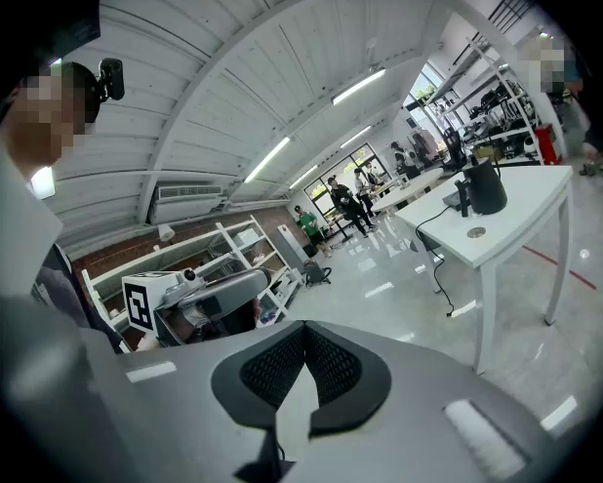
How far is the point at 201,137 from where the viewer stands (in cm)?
152.9

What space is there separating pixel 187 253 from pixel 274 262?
224.7 centimetres

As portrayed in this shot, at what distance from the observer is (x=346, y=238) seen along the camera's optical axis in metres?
4.553

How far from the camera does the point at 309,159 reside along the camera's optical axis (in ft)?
13.843

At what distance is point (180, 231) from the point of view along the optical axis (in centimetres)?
226.3

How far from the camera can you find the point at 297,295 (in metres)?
3.021

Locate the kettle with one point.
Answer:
[486,188]

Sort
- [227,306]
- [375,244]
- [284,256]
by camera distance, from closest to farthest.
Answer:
[227,306] → [375,244] → [284,256]

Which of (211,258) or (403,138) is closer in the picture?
(211,258)

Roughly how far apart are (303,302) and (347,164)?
5129 mm

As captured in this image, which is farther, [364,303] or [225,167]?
[225,167]

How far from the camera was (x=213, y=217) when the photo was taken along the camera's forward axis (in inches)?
123.05

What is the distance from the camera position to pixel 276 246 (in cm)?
420.0

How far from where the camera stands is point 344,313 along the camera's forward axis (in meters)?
1.589

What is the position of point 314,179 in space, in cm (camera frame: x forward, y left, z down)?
(539.7, -49.3, -239.0)

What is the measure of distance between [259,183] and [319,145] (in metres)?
2.149

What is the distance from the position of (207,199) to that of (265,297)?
2072 mm

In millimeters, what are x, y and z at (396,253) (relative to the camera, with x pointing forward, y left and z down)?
(1987, -1436, 170)
